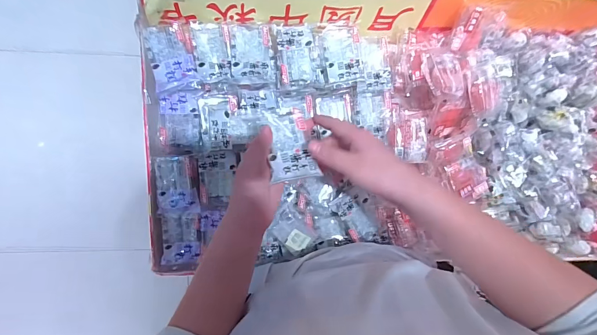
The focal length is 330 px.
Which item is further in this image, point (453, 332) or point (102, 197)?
point (102, 197)

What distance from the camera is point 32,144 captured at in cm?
149.8

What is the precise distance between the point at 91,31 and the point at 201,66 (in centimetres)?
152.1

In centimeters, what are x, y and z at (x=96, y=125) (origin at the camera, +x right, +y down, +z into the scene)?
(-108.9, -22.6, 175.4)

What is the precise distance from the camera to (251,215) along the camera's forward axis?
40.1 centimetres

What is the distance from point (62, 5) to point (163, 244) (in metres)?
1.582

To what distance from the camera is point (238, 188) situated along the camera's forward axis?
1.296 ft

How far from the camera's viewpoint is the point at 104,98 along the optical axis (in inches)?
69.20

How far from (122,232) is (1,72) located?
3.130ft

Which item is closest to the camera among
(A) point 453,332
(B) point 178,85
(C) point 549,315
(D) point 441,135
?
(A) point 453,332

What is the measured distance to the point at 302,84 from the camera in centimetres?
54.1

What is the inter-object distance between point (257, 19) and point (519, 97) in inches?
18.65

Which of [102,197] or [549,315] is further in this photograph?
[102,197]

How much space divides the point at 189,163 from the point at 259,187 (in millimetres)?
187

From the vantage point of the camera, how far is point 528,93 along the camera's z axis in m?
0.608

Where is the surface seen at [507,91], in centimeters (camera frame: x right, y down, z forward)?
(38.1, -13.8, 60.1)

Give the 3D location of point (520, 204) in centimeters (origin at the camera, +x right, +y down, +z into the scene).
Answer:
(41.1, 6.9, 60.8)

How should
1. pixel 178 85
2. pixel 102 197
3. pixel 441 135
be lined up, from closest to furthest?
pixel 178 85 → pixel 441 135 → pixel 102 197

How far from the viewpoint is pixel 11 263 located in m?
1.437

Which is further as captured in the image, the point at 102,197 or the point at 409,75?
the point at 102,197

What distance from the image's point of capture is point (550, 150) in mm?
601

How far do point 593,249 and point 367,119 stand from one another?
0.514 meters

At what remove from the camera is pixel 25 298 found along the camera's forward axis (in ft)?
4.915
